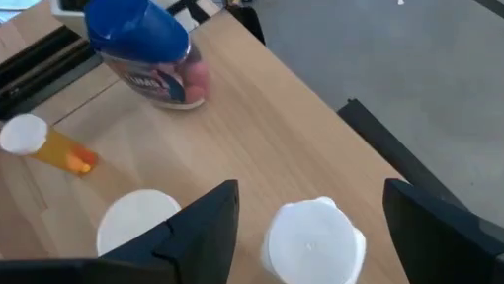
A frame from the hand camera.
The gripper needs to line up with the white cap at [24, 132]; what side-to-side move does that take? 17.8 centimeters to the left
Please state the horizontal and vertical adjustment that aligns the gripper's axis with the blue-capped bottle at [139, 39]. 10.0 centimeters to the left / 4.3 centimeters up
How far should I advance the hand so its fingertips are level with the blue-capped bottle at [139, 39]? ~10.8 centimeters
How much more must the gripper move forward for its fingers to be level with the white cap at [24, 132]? ~9.4 centimeters
